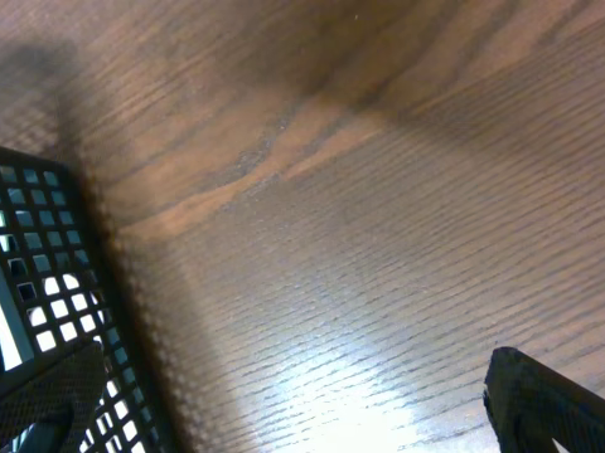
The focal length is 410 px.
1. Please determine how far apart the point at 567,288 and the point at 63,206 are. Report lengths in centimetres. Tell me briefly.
Between the point at 567,288 and the point at 63,206, the distance is 27.3 cm.
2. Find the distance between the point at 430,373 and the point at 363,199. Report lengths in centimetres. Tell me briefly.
The real-world distance between the point at 430,373 and the point at 363,199 is approximately 9.9 cm.
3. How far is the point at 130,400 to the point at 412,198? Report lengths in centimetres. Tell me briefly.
The distance from the point at 130,400 to the point at 412,198 is 18.8 cm.
